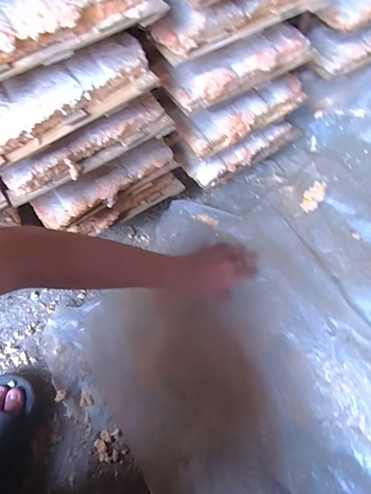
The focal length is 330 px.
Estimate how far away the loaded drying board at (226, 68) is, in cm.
47.3
